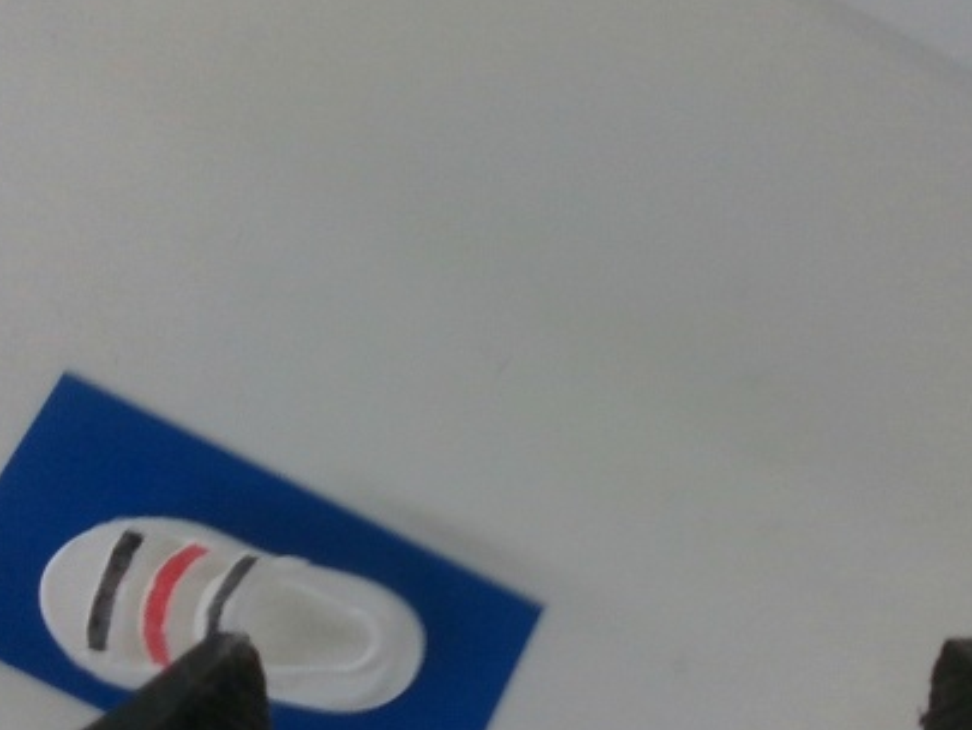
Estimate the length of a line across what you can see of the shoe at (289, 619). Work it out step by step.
Real size: about 13.6 cm
Opposite edges: (42, 591), (423, 635)
Size in pixels = sqrt((423 - 42)^2 + (635 - 591)^2) = 384 px
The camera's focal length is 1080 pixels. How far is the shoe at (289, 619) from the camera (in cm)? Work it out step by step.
Depth = focal length * real size / size in pixels = 1080 * 13.6 / 384 = 38.2 cm
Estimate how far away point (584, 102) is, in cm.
45.9
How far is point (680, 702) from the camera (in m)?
0.424
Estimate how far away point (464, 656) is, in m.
0.414
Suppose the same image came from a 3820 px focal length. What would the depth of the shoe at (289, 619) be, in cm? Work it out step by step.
Depth = focal length * real size / size in pixels = 3820 * 13.6 / 384 = 135.3 cm
